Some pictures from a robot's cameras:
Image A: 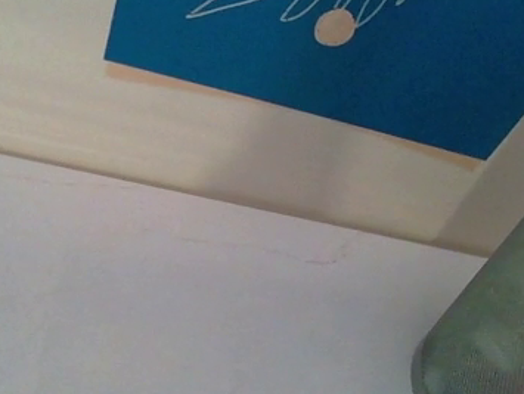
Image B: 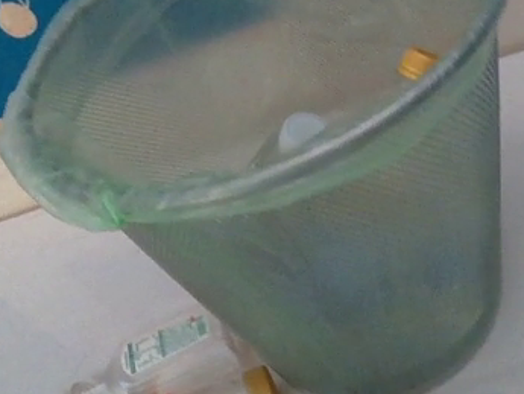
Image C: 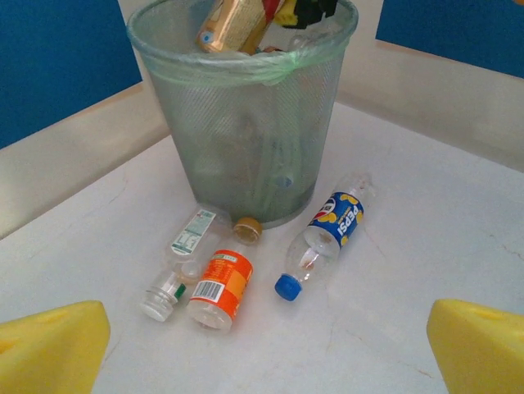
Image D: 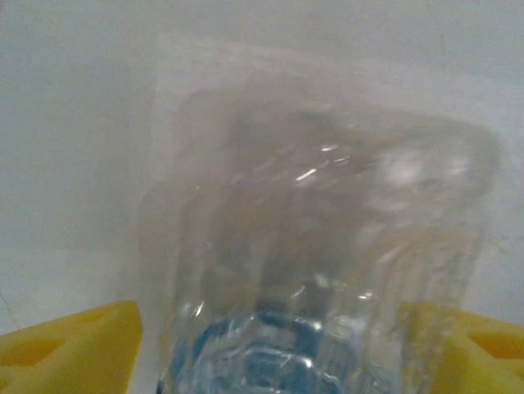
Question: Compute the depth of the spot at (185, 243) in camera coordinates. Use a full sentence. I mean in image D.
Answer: The distance between the lens and the spot at (185, 243) is 110 mm.

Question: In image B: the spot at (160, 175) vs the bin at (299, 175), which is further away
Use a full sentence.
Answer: In terms of distance to the camera, between the spot at (160, 175) and the bin at (299, 175) the larger belongs to the spot at (160, 175).

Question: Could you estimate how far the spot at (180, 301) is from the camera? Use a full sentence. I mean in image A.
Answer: The spot at (180, 301) appears at a camera distance of 514 mm.

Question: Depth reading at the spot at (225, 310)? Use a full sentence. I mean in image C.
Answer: By my estimate, the spot at (225, 310) is 362 mm from the camera.

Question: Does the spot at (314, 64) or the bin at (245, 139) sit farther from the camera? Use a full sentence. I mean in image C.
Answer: Of the spot at (314, 64) and the bin at (245, 139), the one with the larger depth is the bin at (245, 139).

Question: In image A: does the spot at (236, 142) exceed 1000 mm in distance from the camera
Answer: No

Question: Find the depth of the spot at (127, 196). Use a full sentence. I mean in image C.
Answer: The distance between the lens and the spot at (127, 196) is 557 mm.

